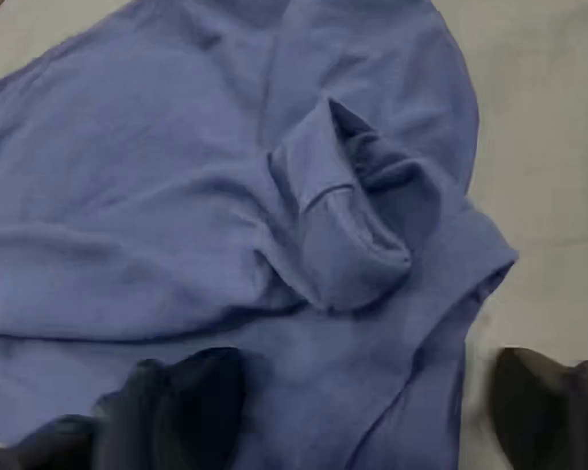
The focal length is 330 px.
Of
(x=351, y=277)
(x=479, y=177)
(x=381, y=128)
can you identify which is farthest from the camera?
(x=381, y=128)

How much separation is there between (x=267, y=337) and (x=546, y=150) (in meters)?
0.176

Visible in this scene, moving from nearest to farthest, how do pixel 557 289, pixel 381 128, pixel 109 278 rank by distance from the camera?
1. pixel 557 289
2. pixel 381 128
3. pixel 109 278

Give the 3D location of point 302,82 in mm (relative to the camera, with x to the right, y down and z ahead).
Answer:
(3, -100, 200)

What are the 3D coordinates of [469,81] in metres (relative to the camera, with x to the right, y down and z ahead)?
(0.102, -0.093, 0.160)

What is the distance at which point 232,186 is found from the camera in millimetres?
198

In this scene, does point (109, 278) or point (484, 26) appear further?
point (109, 278)

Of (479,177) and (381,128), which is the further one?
(381,128)

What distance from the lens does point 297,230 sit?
6.86 inches

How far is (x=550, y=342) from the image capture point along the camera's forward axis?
9.9 cm

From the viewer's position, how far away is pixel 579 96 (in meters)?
0.120

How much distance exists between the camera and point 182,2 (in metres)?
0.250

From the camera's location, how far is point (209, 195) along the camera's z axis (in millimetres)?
204

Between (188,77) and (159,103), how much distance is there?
0.030m

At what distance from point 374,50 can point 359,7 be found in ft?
0.159

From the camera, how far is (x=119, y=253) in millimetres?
213

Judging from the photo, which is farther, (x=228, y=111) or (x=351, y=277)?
(x=228, y=111)

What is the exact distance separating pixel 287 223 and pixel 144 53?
22.0 cm

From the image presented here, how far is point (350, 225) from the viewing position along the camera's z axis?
154 millimetres

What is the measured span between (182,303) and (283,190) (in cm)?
9.0

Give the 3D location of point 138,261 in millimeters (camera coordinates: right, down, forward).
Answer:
(-105, 19, 208)

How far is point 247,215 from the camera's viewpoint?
193 millimetres

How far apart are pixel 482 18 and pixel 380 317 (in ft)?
0.638
